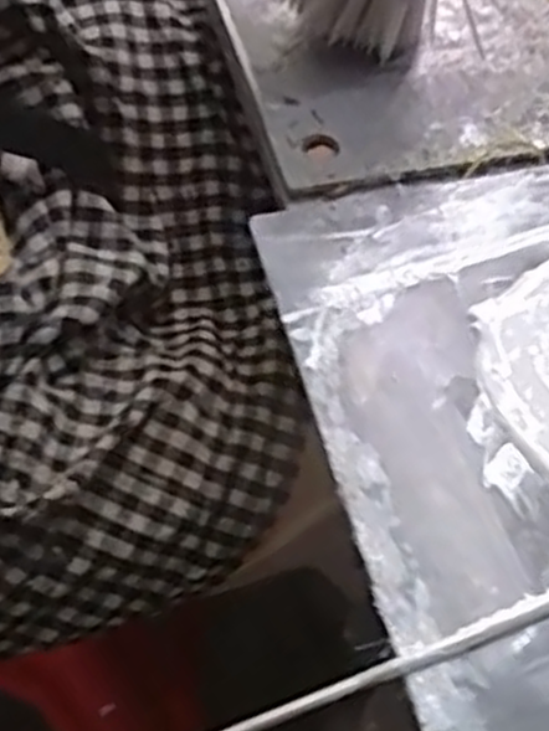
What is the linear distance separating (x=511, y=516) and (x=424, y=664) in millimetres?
75

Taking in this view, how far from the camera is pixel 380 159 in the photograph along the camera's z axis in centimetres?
50.2

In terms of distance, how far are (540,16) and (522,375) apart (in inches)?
10.18

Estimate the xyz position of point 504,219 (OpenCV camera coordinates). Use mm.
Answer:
(116, -73, 483)

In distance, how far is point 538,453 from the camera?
1.336 ft

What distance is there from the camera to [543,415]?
1.366 feet

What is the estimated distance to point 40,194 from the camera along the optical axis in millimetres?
537

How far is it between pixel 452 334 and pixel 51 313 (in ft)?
0.67

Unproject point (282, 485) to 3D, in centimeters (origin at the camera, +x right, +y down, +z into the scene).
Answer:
(0.6, 6.7, 54.0)

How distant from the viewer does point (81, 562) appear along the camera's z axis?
1.651 ft

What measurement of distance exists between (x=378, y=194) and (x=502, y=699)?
255mm

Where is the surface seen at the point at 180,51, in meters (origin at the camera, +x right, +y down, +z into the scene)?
(-0.053, -0.186, 0.605)

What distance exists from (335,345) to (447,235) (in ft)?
0.29

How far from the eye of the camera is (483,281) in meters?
0.46

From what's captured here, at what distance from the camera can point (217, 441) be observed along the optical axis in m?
0.53

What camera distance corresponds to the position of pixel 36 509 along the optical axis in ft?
1.55

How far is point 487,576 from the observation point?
377mm
